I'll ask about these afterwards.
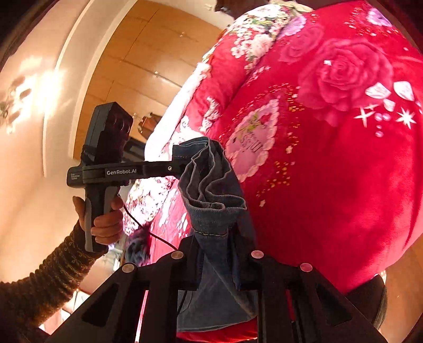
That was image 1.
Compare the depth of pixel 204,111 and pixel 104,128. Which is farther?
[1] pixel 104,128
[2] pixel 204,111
2
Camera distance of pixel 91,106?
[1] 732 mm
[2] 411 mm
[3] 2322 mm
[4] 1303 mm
3
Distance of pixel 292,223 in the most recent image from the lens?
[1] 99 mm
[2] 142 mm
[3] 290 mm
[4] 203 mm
4
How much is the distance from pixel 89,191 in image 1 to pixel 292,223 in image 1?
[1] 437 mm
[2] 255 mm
2
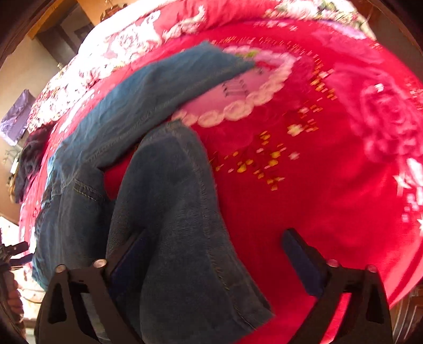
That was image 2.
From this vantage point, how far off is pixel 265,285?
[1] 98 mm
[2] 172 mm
1
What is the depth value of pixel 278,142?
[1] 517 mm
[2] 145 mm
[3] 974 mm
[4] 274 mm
2
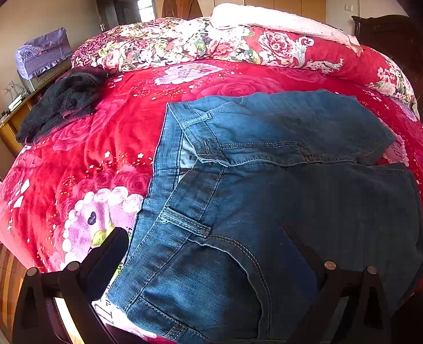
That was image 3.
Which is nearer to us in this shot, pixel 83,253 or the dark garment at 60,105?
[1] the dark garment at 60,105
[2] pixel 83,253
2
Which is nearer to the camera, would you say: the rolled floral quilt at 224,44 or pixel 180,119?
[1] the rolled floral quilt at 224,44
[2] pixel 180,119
2
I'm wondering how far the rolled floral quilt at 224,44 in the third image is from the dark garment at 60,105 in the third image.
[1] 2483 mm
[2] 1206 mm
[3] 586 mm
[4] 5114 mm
3
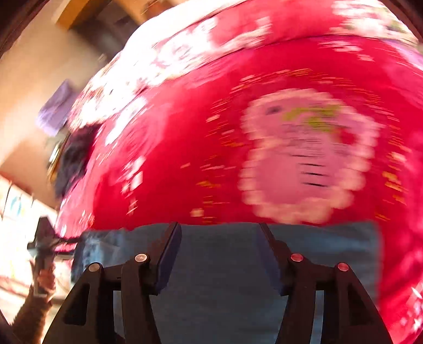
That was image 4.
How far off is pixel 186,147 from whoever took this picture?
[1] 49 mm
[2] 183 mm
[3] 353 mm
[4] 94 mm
3
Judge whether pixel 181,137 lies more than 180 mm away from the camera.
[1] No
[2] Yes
2
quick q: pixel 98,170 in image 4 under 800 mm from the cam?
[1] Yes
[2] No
1
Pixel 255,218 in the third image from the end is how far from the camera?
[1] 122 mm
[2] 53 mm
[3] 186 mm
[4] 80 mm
1
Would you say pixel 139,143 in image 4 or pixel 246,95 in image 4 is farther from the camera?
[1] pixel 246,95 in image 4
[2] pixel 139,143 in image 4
2
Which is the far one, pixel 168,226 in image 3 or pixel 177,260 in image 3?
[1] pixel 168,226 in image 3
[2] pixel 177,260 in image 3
1
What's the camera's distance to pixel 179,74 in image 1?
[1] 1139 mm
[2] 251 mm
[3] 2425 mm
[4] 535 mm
3
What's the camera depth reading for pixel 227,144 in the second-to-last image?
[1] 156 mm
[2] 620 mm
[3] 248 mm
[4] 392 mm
3
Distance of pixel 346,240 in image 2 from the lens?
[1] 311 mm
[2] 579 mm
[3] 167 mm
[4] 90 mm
4
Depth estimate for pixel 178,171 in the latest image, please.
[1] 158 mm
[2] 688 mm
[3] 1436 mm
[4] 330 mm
4
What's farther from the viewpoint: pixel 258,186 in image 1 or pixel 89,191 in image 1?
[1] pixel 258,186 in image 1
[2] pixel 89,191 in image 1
1
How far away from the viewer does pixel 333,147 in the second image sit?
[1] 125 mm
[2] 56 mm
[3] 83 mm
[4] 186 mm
1
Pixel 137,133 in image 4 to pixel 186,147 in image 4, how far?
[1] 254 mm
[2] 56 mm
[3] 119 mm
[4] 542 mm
1
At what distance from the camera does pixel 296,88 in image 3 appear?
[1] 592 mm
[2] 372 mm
2
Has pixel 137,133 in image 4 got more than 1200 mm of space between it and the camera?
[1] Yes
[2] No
2
